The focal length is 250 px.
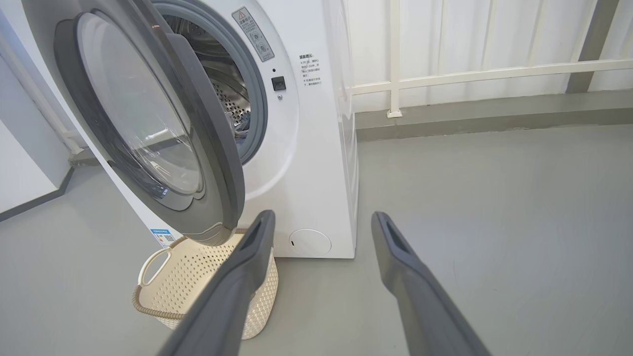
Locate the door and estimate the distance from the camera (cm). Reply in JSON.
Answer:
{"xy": [216, 148], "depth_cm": 25.7}

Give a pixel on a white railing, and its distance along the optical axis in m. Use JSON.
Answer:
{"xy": [470, 73], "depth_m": 1.128}

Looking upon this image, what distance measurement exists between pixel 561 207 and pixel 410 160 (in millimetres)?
495

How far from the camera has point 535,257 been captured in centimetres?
55.0

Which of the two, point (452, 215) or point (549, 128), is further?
point (549, 128)

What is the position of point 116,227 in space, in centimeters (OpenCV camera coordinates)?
(-77.2, 19.3, 92.6)

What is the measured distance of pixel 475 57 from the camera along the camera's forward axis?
3.649ft

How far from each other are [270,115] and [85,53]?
0.34 metres

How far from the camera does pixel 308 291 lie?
582 mm

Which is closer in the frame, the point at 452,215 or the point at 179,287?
the point at 179,287

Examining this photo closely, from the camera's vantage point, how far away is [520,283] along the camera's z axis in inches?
19.96

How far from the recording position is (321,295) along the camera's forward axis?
567 mm

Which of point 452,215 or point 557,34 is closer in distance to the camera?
point 452,215

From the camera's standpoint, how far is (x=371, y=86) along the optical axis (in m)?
1.19

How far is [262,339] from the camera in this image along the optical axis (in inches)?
19.73

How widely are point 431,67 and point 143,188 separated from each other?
4.078 ft

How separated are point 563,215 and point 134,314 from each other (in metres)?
1.15

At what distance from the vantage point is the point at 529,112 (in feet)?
3.54

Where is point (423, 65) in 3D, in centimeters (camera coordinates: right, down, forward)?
(50.5, -53.5, 115.8)
